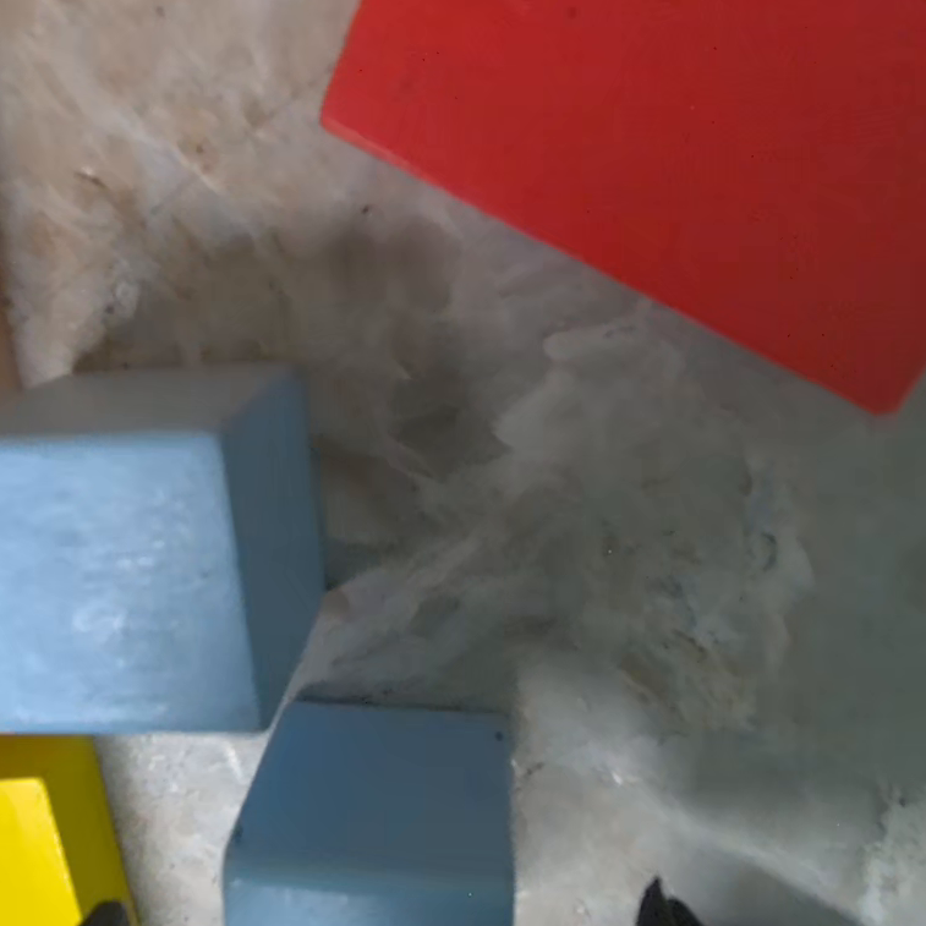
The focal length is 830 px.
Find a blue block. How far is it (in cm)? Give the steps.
Position in the image: (367, 856)
Edges: (224, 902), (513, 915)
Apparent size = √((513 - 224)² + (915 - 902)²) = 289 px
True size ≈ 3.0 cm
Depth = focal length × true size / apparent size = 830 × 3.0 / 289 = 8.6 cm
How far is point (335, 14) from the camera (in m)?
0.086
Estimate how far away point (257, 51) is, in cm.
8.9
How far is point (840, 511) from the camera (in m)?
0.094
